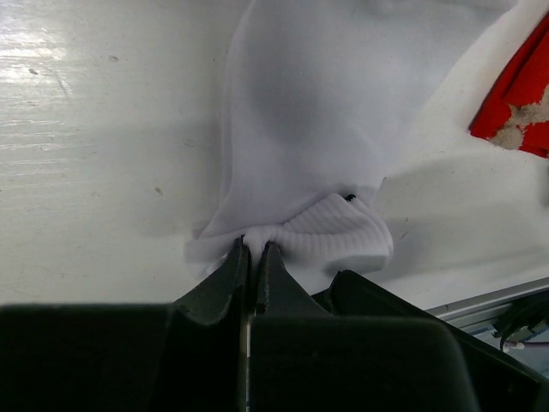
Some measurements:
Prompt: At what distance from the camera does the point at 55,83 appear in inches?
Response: 3.9

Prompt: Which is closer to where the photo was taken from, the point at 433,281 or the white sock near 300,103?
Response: white sock near 300,103

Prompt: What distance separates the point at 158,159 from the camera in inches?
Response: 4.9

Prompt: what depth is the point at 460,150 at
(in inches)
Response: 6.8

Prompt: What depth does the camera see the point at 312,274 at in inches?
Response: 6.2

